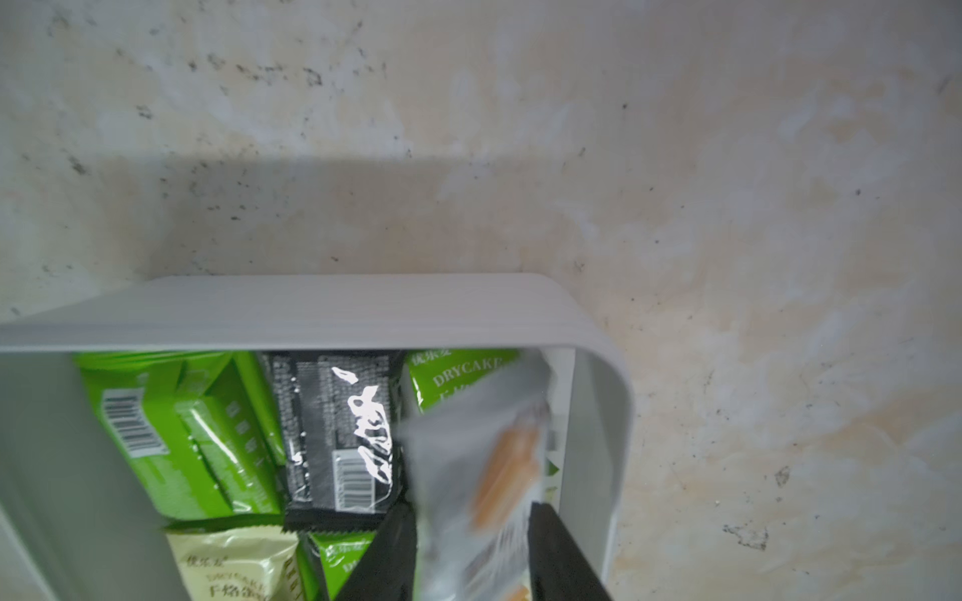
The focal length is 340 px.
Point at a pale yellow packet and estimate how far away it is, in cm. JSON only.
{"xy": [238, 562], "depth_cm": 13.8}
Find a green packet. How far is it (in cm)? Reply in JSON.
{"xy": [172, 401], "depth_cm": 11.5}
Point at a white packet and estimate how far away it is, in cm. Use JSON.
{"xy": [482, 512], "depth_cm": 11.3}
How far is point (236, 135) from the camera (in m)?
0.12
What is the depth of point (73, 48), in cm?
10.9
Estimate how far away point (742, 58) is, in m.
0.11
